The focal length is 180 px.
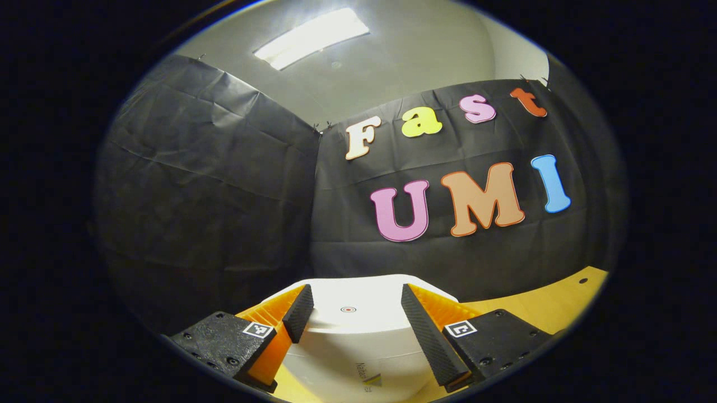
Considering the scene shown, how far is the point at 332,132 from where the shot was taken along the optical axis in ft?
3.940

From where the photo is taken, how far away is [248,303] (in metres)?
0.531

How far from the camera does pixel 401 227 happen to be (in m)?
0.757

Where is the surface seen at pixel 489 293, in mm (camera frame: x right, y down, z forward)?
(534, 419, 486)

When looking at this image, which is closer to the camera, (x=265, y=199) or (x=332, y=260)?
(x=265, y=199)

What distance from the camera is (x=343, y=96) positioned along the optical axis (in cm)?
194.1

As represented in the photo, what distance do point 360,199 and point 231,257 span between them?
2.253 ft

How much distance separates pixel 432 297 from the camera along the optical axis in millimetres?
114

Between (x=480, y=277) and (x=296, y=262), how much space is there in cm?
89.1

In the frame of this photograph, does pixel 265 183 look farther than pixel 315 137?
No

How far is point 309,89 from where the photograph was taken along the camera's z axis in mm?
1794

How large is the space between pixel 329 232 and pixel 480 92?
1.290 metres

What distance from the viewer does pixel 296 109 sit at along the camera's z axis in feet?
6.855

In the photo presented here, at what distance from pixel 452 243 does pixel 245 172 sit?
941 mm

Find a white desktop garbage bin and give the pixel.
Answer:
(358, 347)

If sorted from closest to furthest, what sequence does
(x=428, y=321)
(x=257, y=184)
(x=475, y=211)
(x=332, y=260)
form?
(x=428, y=321)
(x=475, y=211)
(x=257, y=184)
(x=332, y=260)

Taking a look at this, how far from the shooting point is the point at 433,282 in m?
0.629

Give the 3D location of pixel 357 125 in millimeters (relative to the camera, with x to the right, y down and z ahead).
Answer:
(-9, -582, 1075)
